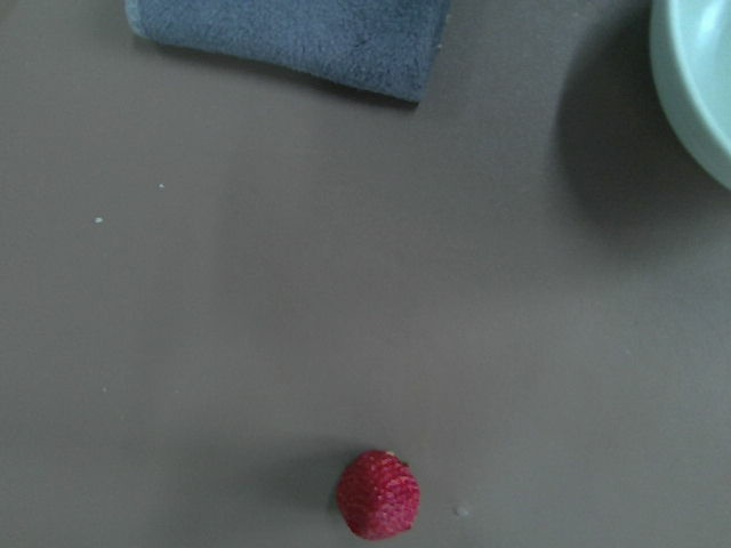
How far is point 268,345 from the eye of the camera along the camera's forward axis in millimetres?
222

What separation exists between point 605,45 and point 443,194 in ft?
0.28

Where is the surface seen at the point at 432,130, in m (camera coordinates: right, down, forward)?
(0.026, -0.057, 0.212)

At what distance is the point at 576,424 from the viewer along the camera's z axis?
0.21m

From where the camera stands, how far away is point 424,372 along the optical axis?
0.706ft

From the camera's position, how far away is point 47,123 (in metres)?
0.23

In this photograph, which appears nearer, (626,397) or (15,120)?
(626,397)

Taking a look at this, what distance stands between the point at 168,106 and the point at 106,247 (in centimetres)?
6.6

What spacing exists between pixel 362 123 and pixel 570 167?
8.4 centimetres

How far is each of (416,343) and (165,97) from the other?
0.15 metres

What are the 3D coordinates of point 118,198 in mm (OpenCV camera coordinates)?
(-107, -32, 227)

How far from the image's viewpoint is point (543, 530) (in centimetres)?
21.2

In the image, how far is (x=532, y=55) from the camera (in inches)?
8.14

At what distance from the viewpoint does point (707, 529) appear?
0.674 ft

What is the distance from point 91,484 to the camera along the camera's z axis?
0.23 m

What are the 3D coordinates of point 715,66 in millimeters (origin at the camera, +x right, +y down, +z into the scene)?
(130, -77, 196)

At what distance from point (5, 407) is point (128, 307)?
75 millimetres

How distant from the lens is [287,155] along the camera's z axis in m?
0.22

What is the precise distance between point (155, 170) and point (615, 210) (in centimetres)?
18.8

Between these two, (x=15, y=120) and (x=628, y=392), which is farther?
(x=15, y=120)
